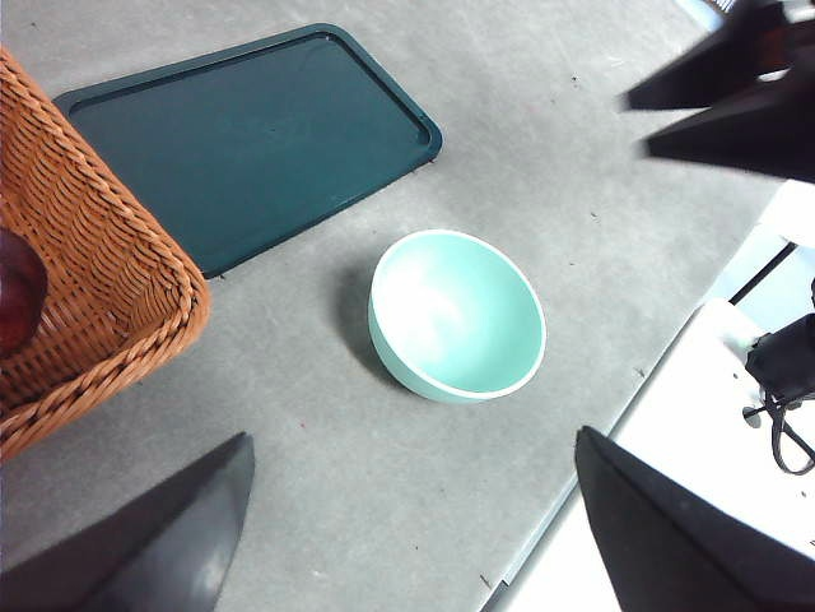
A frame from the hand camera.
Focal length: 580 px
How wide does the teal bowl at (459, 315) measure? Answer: 12.0 centimeters.
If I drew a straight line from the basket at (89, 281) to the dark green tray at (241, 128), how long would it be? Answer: 17.0 centimeters.
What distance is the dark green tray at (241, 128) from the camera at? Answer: 43.7 centimeters.
